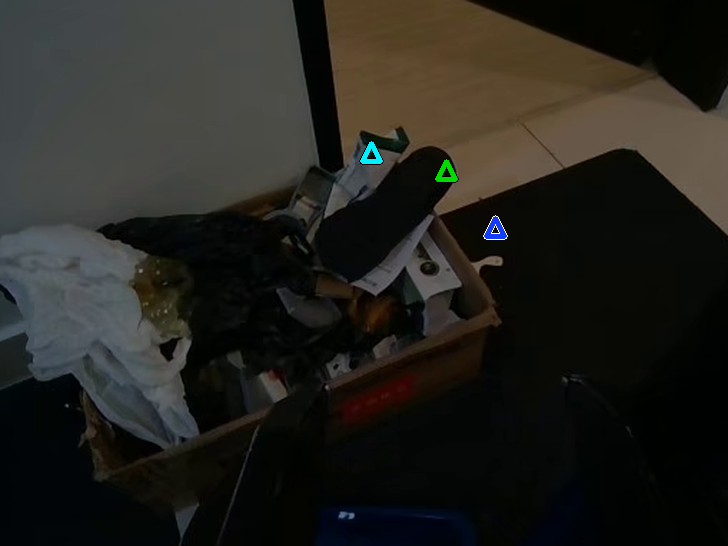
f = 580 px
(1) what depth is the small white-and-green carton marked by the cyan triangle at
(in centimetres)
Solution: 70 cm.
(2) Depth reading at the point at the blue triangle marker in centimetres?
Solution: 93 cm.
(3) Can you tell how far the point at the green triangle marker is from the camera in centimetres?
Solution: 71 cm.
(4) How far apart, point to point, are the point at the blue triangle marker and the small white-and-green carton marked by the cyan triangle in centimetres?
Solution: 32 cm.
